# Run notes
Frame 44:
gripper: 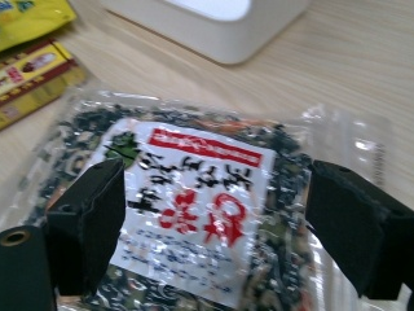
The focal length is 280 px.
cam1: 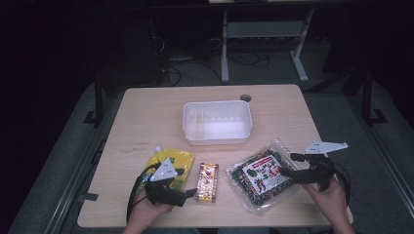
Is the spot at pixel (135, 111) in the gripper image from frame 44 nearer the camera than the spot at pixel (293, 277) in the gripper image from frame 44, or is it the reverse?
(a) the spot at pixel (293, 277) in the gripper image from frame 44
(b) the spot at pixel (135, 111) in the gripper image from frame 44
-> (a) the spot at pixel (293, 277) in the gripper image from frame 44
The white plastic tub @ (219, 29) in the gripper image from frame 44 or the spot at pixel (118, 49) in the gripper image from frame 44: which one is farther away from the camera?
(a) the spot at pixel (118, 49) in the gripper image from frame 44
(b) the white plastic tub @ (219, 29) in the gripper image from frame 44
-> (a) the spot at pixel (118, 49) in the gripper image from frame 44
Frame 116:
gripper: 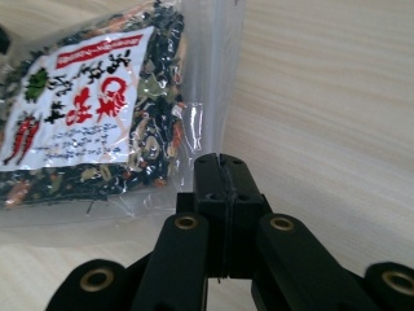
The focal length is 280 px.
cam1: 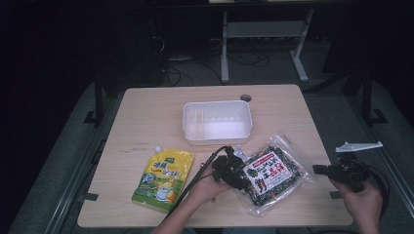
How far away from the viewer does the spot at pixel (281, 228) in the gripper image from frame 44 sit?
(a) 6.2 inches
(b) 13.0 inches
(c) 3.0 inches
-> (a) 6.2 inches
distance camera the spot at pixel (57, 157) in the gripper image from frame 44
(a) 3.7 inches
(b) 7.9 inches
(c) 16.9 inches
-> (b) 7.9 inches
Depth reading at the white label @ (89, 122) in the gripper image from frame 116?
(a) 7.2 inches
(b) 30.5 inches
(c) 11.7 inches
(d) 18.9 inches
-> (a) 7.2 inches
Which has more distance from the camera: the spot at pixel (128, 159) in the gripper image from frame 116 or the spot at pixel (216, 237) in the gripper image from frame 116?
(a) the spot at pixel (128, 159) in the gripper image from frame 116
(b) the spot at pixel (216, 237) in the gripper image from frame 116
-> (a) the spot at pixel (128, 159) in the gripper image from frame 116
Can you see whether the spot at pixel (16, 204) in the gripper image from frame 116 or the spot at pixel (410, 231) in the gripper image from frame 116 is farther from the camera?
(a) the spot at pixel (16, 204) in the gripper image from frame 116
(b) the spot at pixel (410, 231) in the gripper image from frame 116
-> (a) the spot at pixel (16, 204) in the gripper image from frame 116
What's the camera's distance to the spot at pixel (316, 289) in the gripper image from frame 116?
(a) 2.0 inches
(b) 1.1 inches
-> (a) 2.0 inches
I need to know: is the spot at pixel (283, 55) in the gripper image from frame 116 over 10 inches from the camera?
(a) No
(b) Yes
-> (a) No
